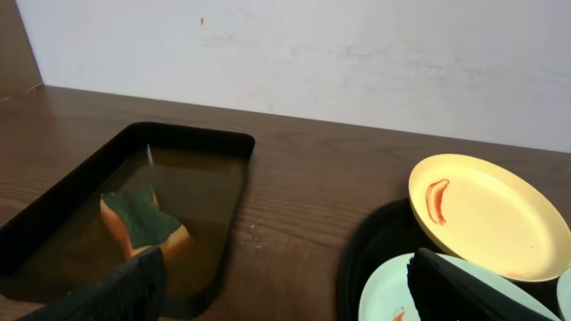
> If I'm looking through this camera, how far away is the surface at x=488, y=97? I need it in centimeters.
About 56.5 cm.
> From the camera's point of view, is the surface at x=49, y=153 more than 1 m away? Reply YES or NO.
NO.
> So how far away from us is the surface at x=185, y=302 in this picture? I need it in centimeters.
About 22.8 cm.
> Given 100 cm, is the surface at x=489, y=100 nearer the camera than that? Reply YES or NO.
YES.
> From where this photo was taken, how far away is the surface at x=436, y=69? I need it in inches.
About 21.3 in.
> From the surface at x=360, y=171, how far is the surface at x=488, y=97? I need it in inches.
About 13.1 in.
